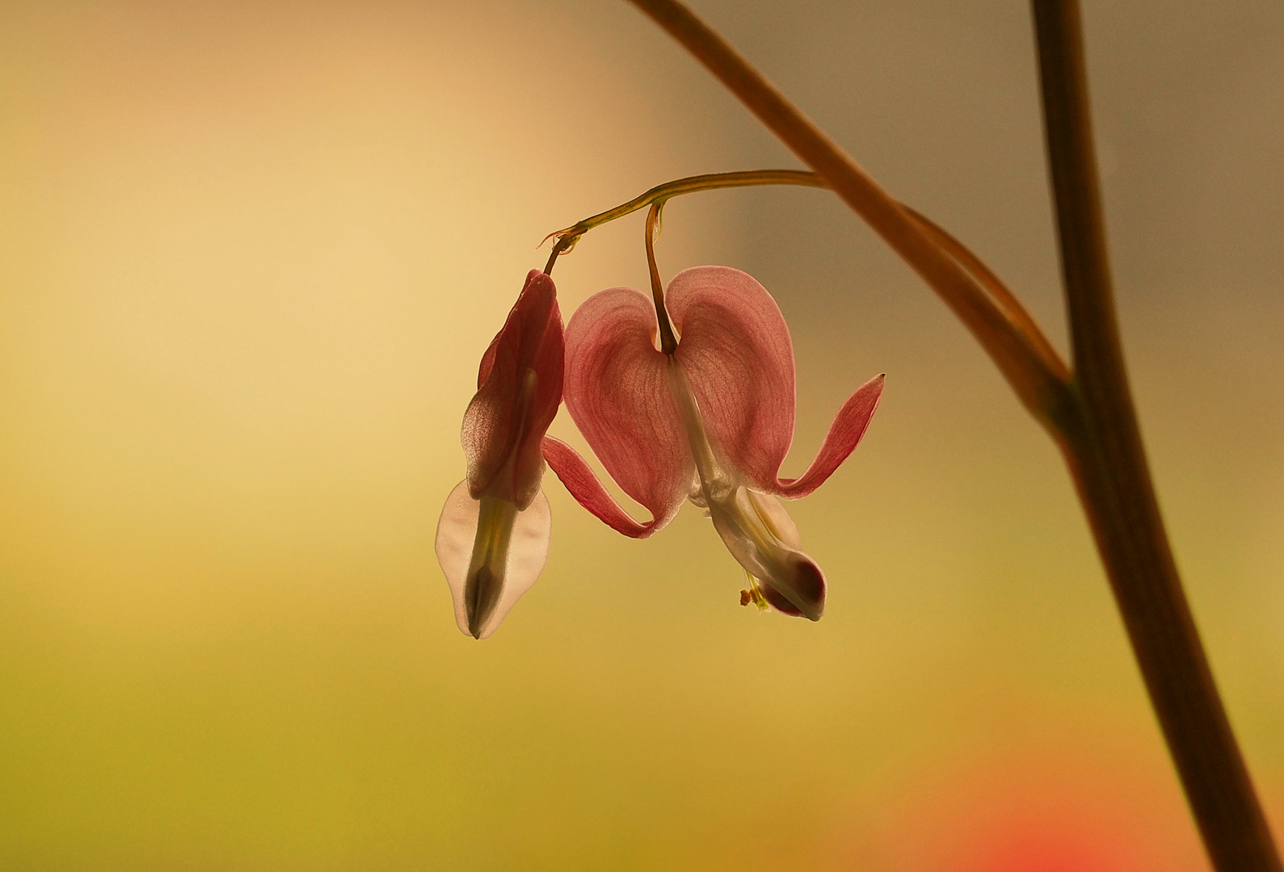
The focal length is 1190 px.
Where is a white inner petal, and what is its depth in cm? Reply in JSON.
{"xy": [743, 507], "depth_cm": 9.9}
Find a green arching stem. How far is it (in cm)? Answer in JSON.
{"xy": [983, 296], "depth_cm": 8.9}
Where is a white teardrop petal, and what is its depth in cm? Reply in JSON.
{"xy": [515, 559], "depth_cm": 9.3}
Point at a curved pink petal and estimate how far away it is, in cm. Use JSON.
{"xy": [625, 400], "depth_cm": 10.2}
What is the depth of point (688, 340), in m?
0.104
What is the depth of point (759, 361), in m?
0.102
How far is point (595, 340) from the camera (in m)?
0.102
